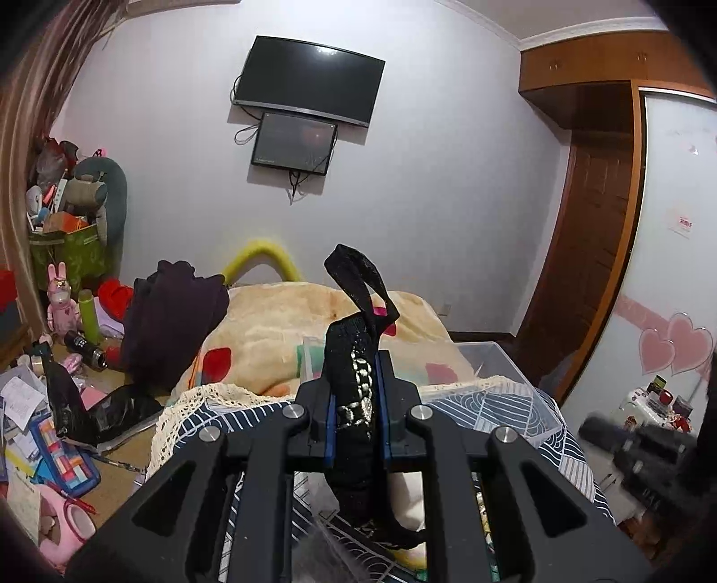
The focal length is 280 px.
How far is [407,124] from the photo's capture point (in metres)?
1.367

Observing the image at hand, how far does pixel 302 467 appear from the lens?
67mm

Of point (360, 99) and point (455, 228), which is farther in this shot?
point (455, 228)

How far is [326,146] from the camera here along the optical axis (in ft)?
4.123

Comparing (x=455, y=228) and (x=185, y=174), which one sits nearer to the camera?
(x=185, y=174)

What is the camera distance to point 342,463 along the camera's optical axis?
0.080 metres

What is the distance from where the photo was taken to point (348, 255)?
136 millimetres

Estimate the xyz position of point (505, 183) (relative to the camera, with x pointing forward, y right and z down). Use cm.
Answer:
(166.9, 104.6, -76.5)

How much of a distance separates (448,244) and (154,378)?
172.1 centimetres

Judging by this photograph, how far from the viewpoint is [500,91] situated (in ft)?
4.535

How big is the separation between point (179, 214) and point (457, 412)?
155.3cm

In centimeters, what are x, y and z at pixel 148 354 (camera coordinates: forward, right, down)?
(49.1, -48.9, 14.8)

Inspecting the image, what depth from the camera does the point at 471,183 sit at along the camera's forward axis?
1606 mm

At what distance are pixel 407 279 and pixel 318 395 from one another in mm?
1708

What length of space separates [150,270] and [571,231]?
297.8 centimetres

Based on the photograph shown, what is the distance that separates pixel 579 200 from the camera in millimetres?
1591

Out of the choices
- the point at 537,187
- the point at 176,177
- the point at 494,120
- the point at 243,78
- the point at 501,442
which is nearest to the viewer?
the point at 501,442
